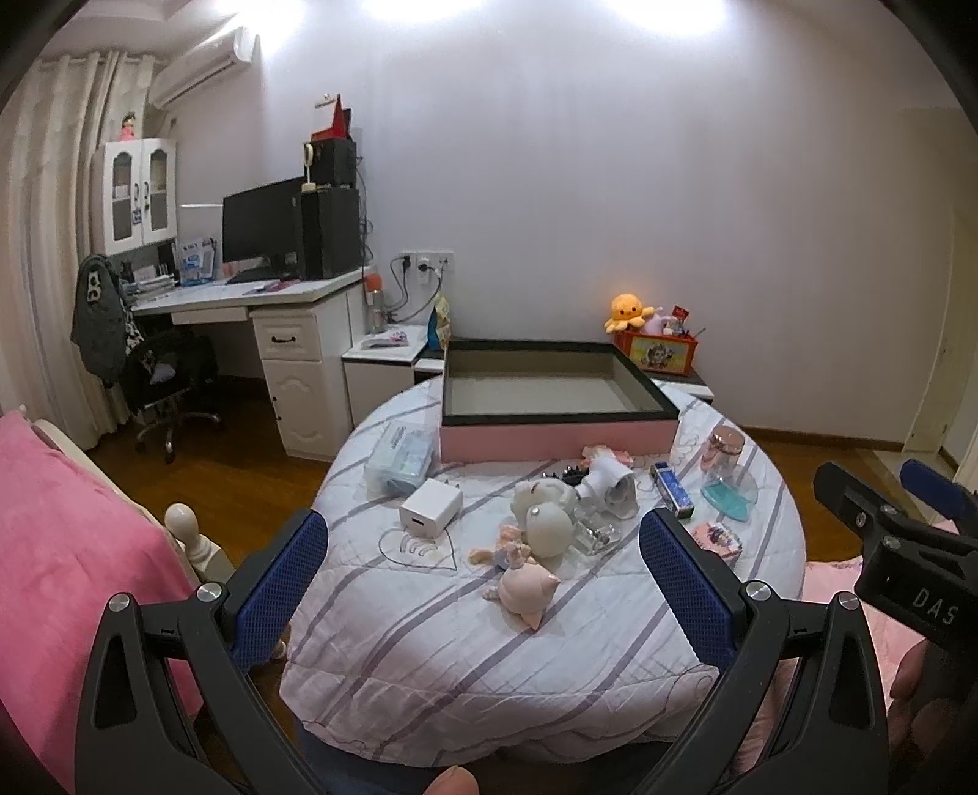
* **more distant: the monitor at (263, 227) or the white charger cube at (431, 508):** The monitor.
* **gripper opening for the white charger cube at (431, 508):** 6.0 centimetres.
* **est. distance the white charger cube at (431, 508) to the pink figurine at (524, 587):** 11.4 centimetres.
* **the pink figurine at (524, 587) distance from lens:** 23.6 centimetres.
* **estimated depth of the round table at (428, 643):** 22.4 centimetres.
